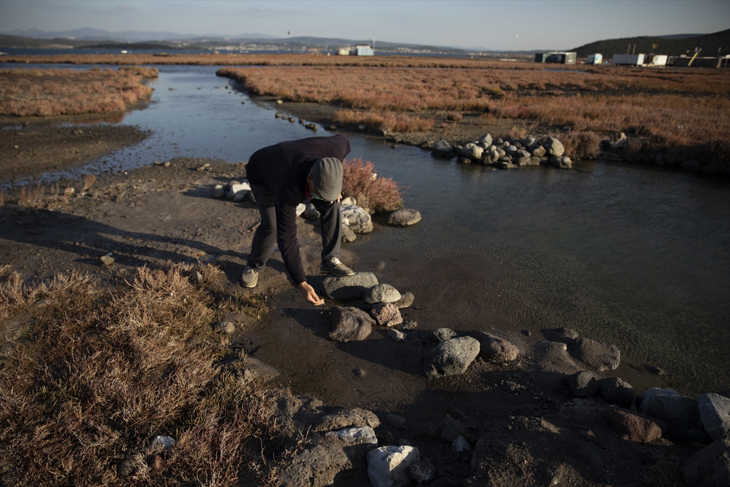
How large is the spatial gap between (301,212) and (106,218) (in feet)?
9.98

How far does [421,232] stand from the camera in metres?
7.00

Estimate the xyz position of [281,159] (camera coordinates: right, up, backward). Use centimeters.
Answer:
(-76, 76, -364)

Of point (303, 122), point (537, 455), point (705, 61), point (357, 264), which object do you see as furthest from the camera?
point (705, 61)

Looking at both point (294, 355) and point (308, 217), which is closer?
point (294, 355)

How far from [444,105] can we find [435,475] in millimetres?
21631

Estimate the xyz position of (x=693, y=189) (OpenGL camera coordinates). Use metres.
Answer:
(8.11, 1.34, -9.94)

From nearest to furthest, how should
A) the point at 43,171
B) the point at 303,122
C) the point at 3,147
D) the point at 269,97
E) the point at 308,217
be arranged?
1. the point at 308,217
2. the point at 43,171
3. the point at 3,147
4. the point at 303,122
5. the point at 269,97

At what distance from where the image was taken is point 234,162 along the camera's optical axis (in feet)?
35.9

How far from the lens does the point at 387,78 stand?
37125 mm

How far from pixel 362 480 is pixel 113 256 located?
4407 millimetres

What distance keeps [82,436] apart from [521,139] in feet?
44.1

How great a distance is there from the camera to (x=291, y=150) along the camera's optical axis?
12.0 ft

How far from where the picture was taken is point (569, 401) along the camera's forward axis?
3.09m

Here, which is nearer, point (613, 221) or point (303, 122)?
point (613, 221)

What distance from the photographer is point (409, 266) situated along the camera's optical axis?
5.69 metres

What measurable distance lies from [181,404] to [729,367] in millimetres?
4956

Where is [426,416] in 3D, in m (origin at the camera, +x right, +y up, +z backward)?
(0.47, -1.32, -3.08)

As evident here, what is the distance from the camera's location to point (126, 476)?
7.79 ft

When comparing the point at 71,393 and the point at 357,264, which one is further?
the point at 357,264

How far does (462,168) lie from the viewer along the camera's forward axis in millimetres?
11531

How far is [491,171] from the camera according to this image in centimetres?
1129

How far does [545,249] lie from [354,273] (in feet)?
11.1
